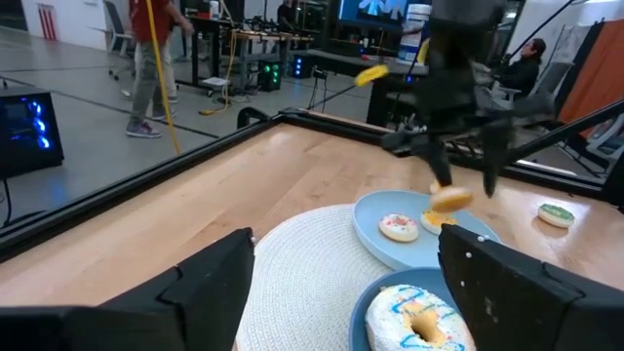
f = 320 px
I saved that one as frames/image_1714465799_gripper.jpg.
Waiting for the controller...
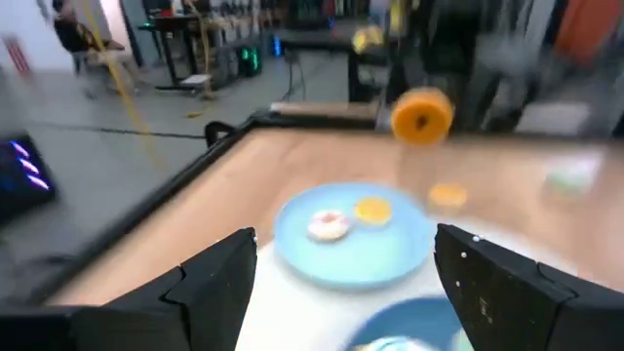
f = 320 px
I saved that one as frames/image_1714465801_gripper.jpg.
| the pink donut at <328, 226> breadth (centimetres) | 5.2 |
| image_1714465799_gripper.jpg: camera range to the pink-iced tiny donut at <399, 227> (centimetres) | 39.4 |
